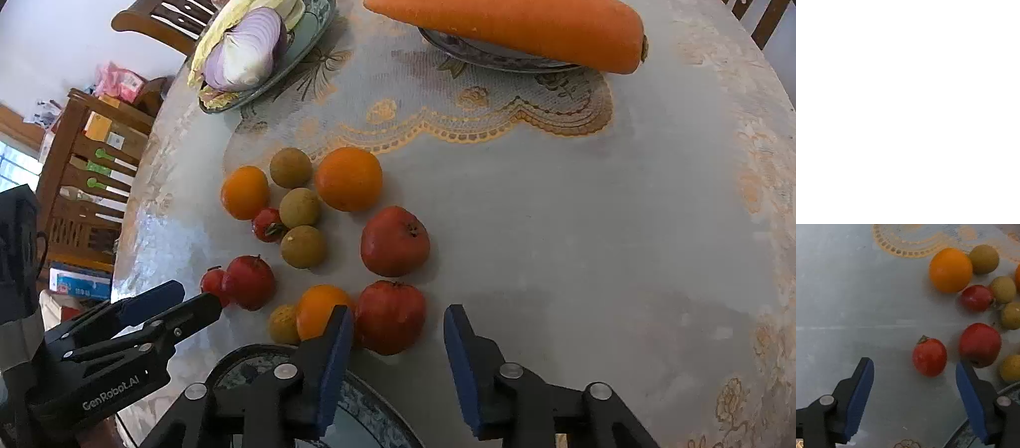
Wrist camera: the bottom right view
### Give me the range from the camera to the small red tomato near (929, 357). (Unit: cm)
12.6

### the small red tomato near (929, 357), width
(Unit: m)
0.024

